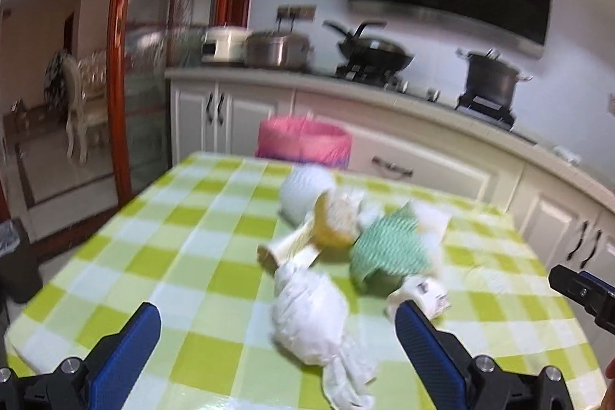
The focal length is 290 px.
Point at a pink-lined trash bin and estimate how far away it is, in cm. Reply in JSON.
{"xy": [285, 138], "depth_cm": 64.6}
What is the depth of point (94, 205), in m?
1.573
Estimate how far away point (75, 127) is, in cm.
210.4
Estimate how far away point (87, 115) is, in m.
2.012
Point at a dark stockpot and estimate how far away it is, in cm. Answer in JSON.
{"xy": [491, 78], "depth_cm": 61.8}
